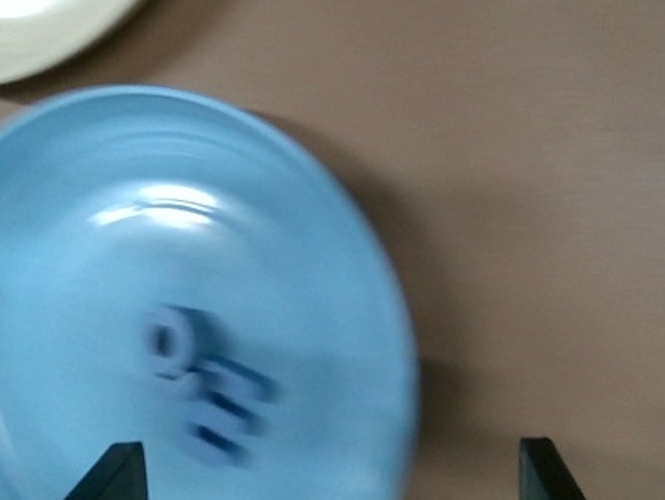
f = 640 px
1. Which one's further back, point (13, 231) or point (498, 228)?
Point (13, 231)
2. Range to point (82, 176), in meters?
Roughly 0.248 m
3. Point (398, 338) is it farther from camera than point (161, 305)? Yes or no?
No
